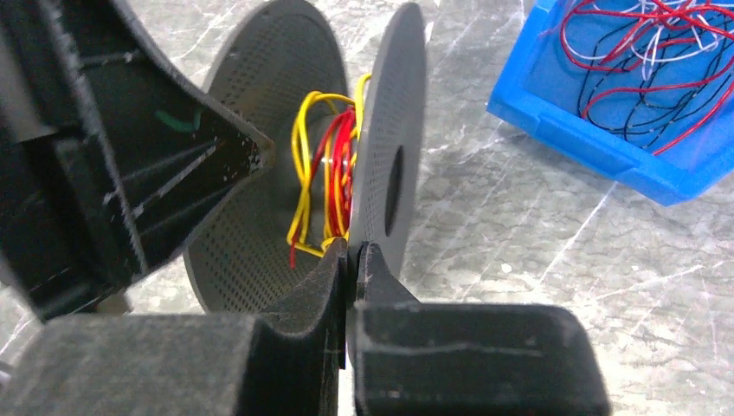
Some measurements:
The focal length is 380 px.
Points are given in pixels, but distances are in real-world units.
Prompt: Could you work out the distance between the point at 189,238 and the point at 99,40? Answer in a sentence.
Response: The estimated distance from the point at 99,40 to the point at 189,238 is 2.6 in.

Prompt: Could you work out the distance between the point at 110,35 and the point at 126,187? Answer in a sentence.
Response: The estimated distance from the point at 126,187 to the point at 110,35 is 1.6 in.

Prompt: Could you work out the distance between the point at 649,123 and the point at 213,176? Answer in a sentence.
Response: The estimated distance from the point at 213,176 to the point at 649,123 is 13.2 in.

Prompt: depth check: the point at 198,78 beyond the point at 649,123?
Response: yep

Prompt: I'd like the distance from the camera to the point at 189,238. Answer in a sentence.
Response: In this image, the depth of the point at 189,238 is roughly 5.1 in.

Prompt: Does the point at 126,187 fall at a range of less than 3 in from the camera?
Response: nope

Prompt: Give the depth of the point at 110,35 relative to the camera. Answer in a sentence.
Response: The point at 110,35 has a depth from the camera of 3.5 in.

